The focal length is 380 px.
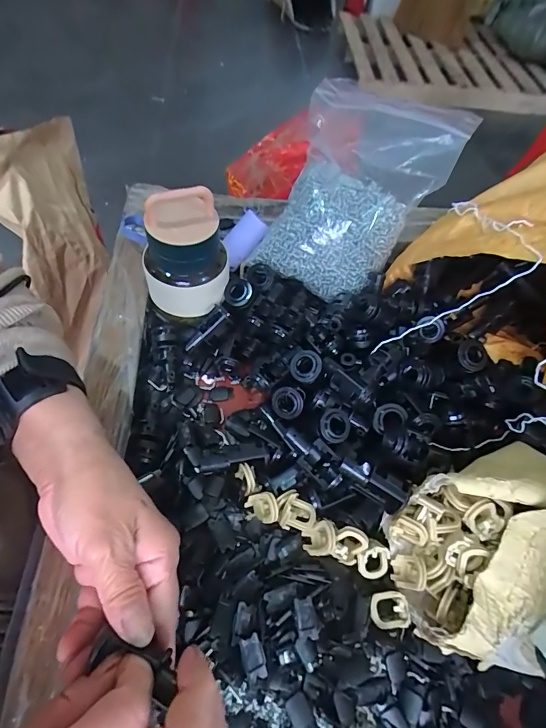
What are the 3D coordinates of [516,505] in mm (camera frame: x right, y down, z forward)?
(163, 95, 253)

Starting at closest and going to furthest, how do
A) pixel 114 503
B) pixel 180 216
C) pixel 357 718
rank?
pixel 114 503 < pixel 357 718 < pixel 180 216

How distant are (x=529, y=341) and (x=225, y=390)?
1.010 ft

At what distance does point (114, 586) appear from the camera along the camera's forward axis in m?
0.19

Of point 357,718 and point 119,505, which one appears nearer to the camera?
point 119,505

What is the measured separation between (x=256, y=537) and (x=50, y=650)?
14.2cm

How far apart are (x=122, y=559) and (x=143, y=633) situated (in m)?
0.04

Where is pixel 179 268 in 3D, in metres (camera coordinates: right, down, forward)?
(-0.081, -0.082, 0.327)

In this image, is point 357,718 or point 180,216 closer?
point 357,718

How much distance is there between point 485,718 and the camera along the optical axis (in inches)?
9.56

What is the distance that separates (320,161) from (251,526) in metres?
0.34

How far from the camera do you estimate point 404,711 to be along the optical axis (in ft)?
0.78

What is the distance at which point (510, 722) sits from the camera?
0.25 meters

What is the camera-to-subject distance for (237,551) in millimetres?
275

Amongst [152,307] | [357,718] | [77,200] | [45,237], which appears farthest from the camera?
[77,200]

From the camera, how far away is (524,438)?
0.32 m

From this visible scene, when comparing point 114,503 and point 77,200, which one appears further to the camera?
point 77,200

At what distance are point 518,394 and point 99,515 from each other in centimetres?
33.3

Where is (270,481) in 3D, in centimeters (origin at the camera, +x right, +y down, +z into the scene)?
(-0.2, 9.1, 29.2)

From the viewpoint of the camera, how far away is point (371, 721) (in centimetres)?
23.6

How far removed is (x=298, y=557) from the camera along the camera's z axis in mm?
276

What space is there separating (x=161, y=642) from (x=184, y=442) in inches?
5.72

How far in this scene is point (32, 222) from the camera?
67.5cm
